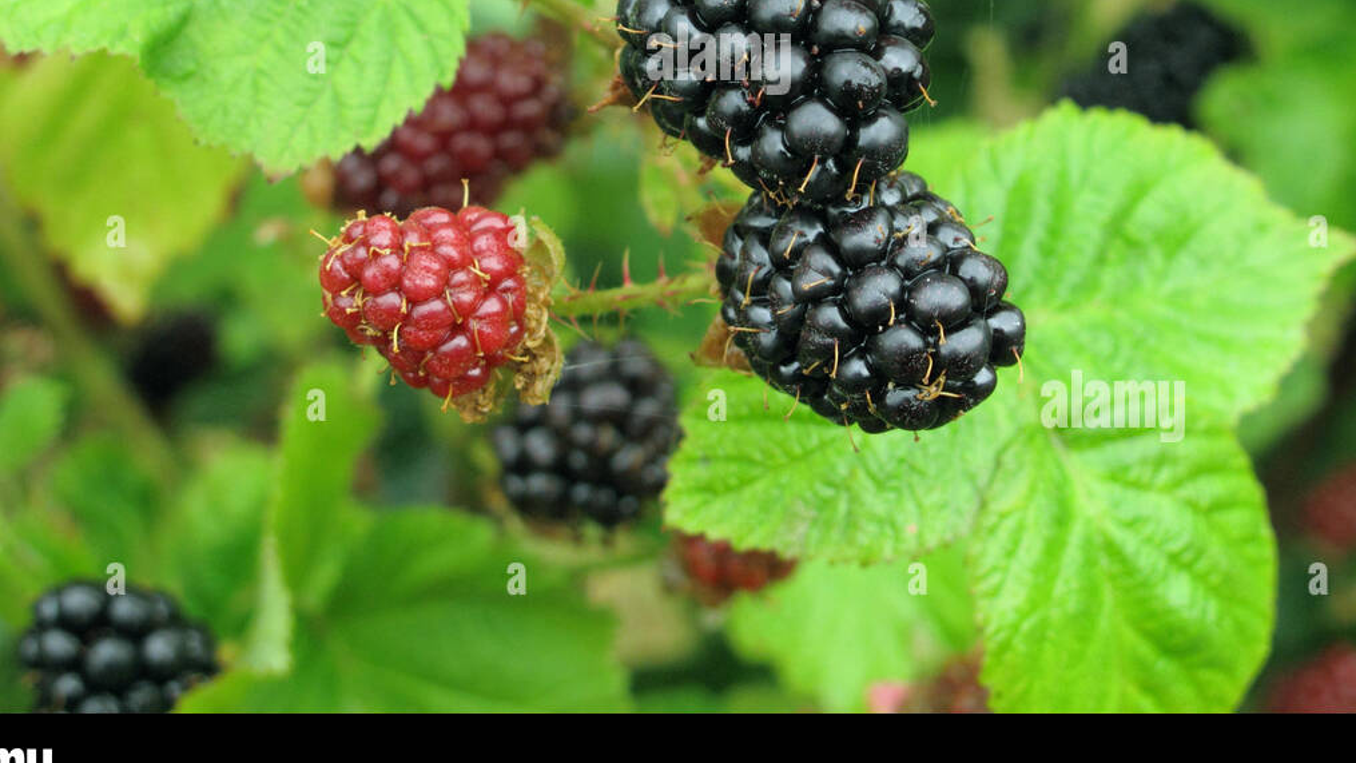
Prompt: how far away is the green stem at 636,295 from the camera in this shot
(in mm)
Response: approx. 155 mm

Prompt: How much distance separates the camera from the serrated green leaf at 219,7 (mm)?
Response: approx. 156 mm

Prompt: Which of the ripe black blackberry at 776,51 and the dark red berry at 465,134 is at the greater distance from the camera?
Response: the dark red berry

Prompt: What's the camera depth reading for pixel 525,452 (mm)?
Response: approx. 184 mm

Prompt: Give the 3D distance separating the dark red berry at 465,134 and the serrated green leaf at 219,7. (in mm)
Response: approx. 27 mm

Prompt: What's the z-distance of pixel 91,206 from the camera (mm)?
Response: approx. 206 mm

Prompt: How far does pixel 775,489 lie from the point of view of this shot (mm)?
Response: approx. 161 mm

